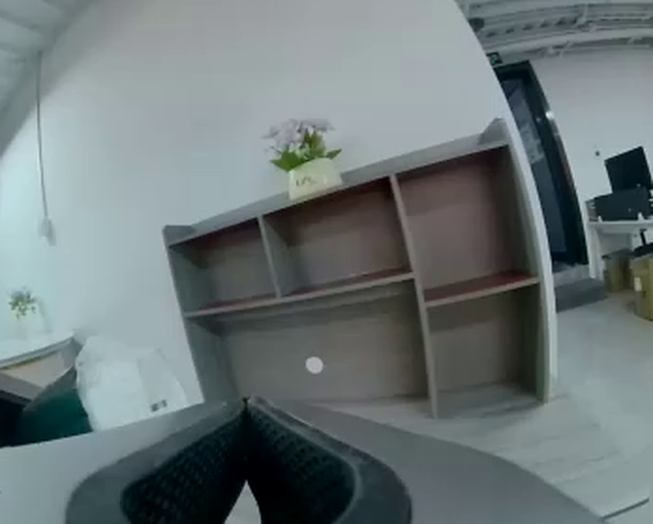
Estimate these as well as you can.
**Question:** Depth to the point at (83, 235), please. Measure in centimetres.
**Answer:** approx. 97.3 centimetres

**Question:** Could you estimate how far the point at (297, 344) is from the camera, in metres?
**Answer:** approx. 0.799 metres

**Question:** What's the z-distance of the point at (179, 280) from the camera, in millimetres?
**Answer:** approx. 739 millimetres

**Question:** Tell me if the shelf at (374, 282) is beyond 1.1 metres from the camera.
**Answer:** no

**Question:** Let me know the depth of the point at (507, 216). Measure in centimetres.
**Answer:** approx. 65.8 centimetres

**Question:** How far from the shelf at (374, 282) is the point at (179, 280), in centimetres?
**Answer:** approx. 53.5 centimetres

